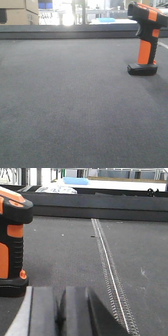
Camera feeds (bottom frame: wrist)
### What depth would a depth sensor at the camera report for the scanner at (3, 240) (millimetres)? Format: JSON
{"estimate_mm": 392}

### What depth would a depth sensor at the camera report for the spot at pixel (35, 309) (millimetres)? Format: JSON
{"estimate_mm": 102}

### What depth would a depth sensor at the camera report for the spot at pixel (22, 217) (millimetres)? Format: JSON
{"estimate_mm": 369}

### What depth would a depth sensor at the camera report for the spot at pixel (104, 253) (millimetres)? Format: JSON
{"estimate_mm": 623}

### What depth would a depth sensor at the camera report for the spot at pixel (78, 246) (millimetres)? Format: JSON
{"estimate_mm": 658}

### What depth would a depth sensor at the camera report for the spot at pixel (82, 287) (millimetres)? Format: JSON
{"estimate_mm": 477}

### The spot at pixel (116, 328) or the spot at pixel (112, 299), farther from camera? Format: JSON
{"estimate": "spot at pixel (112, 299)"}

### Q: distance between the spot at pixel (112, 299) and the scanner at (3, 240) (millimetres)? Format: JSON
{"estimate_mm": 206}

